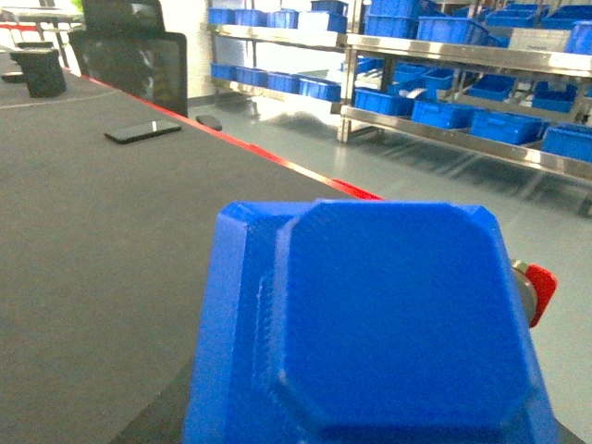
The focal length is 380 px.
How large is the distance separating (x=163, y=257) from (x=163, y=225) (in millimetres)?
90

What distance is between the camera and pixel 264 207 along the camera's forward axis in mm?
81

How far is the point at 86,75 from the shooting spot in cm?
164.0

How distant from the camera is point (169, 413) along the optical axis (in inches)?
3.03

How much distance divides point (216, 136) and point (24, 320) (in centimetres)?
64.9

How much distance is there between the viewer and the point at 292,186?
0.698m

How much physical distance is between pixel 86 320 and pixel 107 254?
12.2 cm

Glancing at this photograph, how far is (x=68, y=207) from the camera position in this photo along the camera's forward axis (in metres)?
0.588

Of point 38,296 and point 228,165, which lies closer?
point 38,296

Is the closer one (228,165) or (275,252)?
(275,252)

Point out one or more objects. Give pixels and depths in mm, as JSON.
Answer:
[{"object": "dark conveyor belt", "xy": [111, 240], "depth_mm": 508}]

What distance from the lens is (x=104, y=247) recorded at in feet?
1.619

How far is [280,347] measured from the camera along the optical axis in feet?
0.182

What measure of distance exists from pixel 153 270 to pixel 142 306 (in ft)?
0.216

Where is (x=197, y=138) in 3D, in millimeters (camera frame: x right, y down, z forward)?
(-263, -229, 913)

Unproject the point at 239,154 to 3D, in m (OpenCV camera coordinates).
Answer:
(-0.148, -0.174, 0.835)

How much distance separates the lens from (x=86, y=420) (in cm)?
28.8
